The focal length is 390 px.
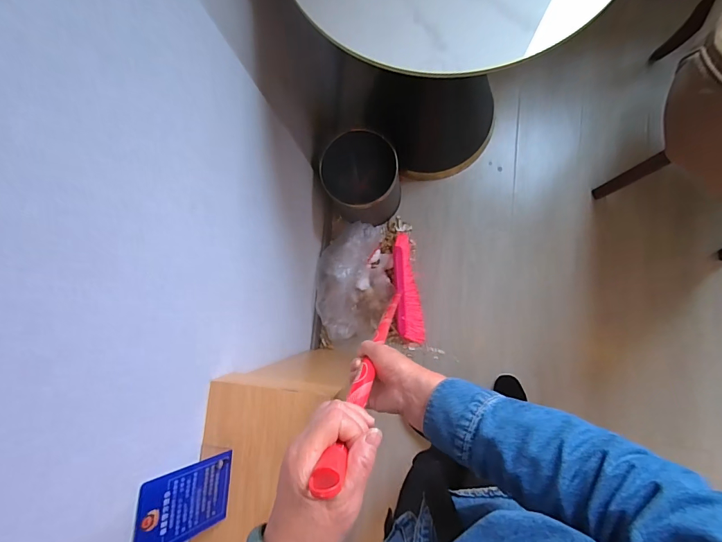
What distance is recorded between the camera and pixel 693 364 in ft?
3.385

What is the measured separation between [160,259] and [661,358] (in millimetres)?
1242

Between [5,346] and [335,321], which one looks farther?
[335,321]

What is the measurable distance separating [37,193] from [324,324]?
942mm

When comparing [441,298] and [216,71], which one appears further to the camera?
[441,298]

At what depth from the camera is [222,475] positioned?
57.5 centimetres

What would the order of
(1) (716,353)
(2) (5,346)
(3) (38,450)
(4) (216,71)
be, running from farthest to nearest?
(1) (716,353) → (4) (216,71) → (3) (38,450) → (2) (5,346)

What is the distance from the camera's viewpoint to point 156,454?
49.4 centimetres

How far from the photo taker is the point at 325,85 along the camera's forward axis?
41.14 inches

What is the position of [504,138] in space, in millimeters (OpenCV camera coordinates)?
(426, -393, 1148)

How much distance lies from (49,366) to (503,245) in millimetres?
1090

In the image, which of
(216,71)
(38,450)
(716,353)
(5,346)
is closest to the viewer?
(5,346)

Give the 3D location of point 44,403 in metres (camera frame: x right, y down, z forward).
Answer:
(-0.272, 0.114, 0.333)

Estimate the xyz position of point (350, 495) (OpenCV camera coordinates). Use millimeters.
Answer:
(-7, 156, 268)

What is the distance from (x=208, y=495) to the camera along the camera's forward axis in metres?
0.553

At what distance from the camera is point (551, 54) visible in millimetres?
1080

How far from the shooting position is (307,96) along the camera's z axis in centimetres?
93.6

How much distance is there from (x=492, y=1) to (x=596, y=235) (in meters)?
0.798

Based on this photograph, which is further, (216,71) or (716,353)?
(716,353)

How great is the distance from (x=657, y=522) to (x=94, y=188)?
0.518 meters

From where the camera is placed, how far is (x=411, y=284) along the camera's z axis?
1184 mm

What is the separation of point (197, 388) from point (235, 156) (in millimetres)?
362

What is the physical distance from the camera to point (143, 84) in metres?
0.404
